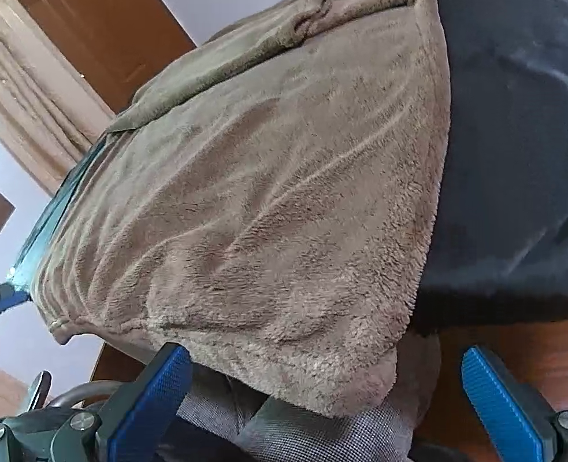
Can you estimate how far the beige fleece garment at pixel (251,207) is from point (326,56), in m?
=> 0.160
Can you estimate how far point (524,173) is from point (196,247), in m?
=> 0.148
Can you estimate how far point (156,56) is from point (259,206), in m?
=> 1.923
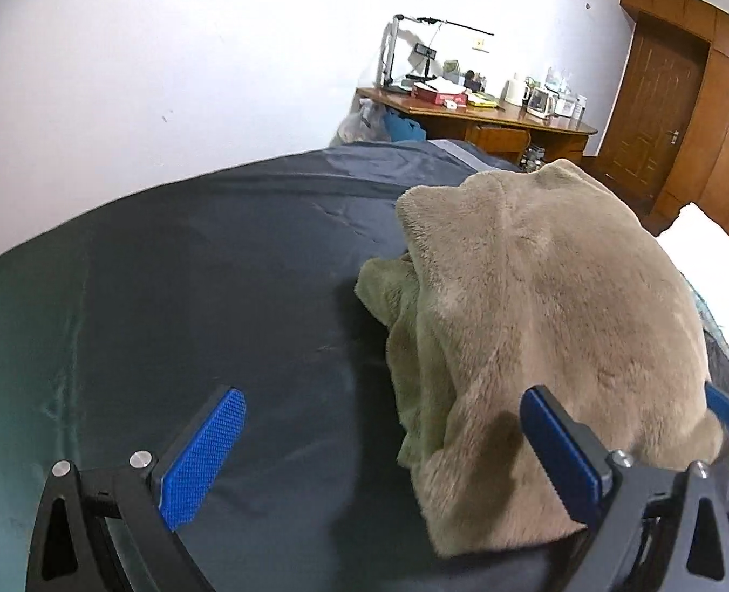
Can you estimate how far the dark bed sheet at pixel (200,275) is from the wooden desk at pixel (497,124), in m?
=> 1.593
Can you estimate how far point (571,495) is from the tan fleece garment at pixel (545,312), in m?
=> 0.099
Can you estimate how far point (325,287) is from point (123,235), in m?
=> 0.239
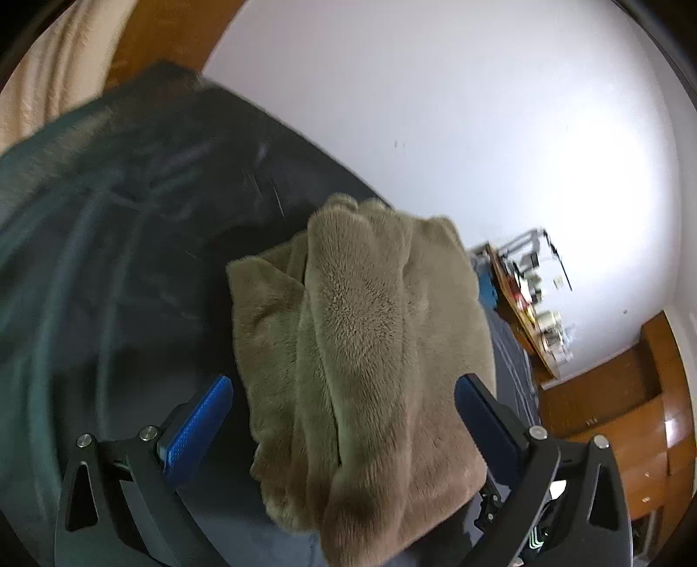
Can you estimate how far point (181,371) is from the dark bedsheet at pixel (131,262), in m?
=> 0.074
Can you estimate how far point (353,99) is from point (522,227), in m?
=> 1.386
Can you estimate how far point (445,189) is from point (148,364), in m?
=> 1.702
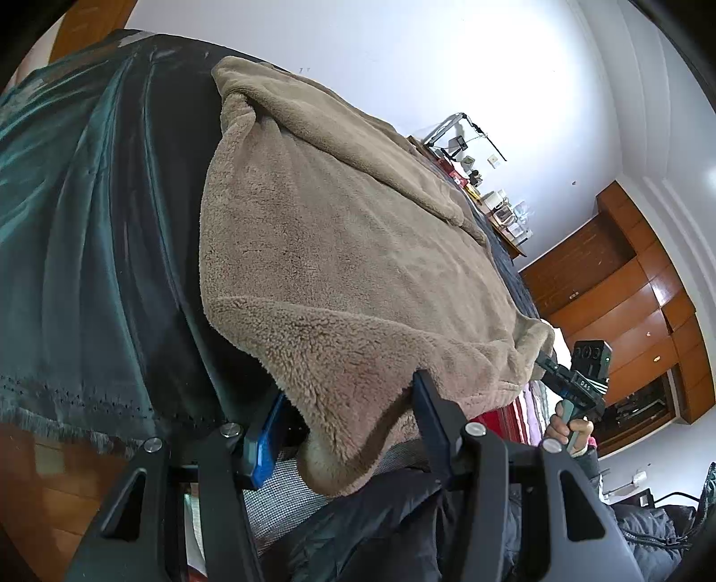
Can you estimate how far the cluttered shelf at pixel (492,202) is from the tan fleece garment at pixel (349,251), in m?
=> 2.629
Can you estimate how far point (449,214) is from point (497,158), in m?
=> 2.289
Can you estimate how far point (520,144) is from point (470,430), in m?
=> 2.771
